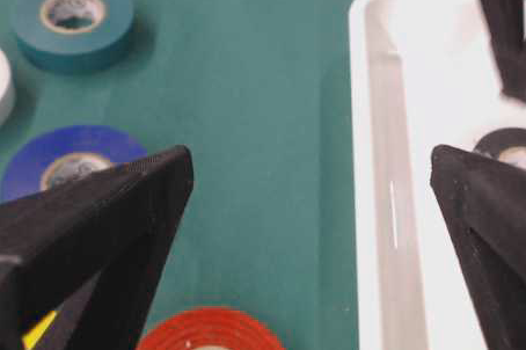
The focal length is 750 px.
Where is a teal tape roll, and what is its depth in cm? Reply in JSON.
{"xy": [73, 21], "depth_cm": 45.3}
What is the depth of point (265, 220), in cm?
39.3
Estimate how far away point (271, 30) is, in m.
0.483
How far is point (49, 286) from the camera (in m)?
0.091
